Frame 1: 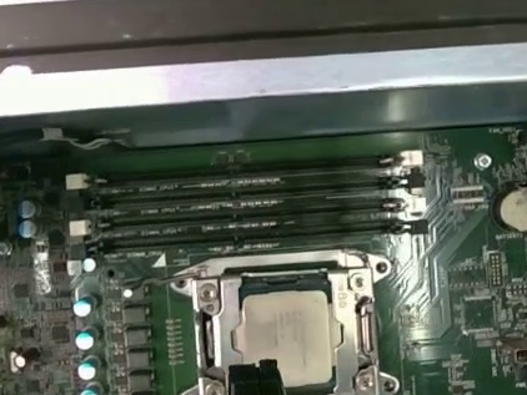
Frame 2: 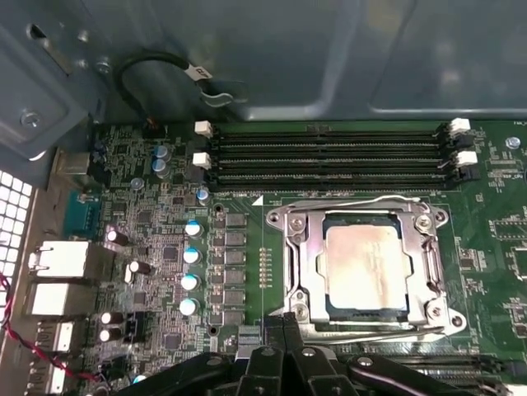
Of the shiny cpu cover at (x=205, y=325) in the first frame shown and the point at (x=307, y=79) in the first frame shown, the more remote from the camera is the shiny cpu cover at (x=205, y=325) in the first frame shown.
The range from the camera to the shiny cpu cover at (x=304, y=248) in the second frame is 17.5 cm.
